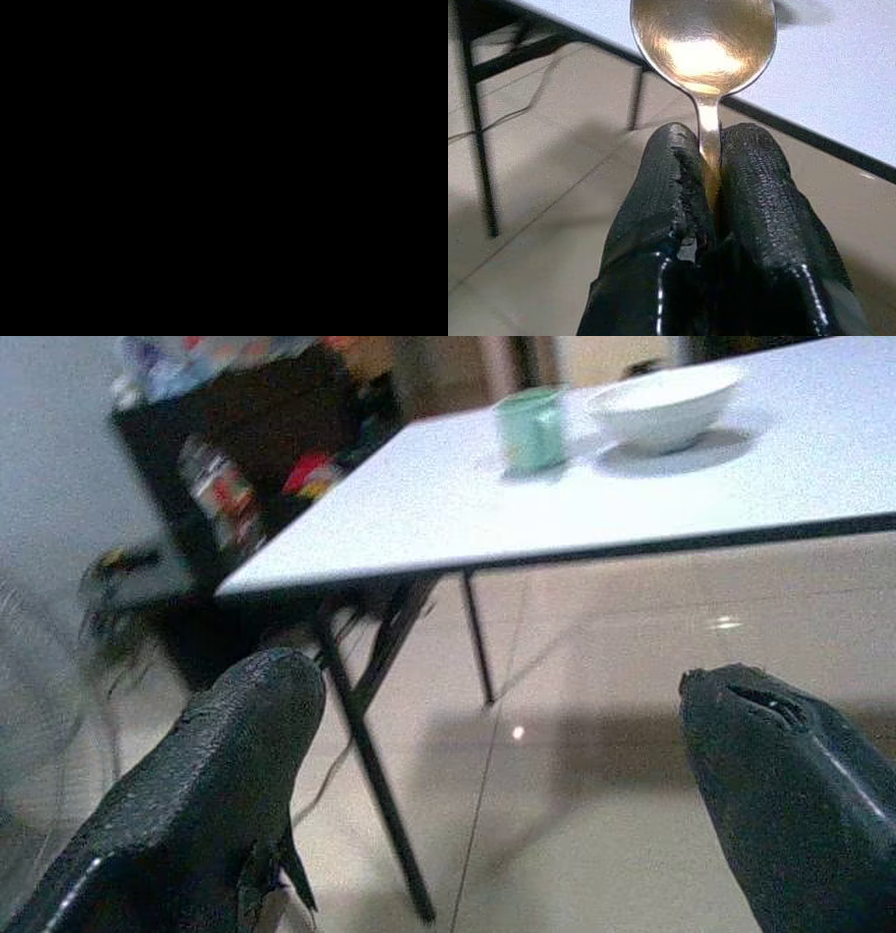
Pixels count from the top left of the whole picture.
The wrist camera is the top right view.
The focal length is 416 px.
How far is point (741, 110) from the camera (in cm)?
35.7
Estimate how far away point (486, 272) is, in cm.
87.4
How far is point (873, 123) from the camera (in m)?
0.354
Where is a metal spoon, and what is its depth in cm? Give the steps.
Pixel: (704, 14)
Edge pixels: (667, 79), (776, 30)
Size in pixels = sqrt((776 - 667)^2 + (79 - 30)^2) = 120 px
Real size ≈ 3.7 cm
Depth = focal length * real size / size in pixels = 416 * 3.7 / 120 = 12.8 cm
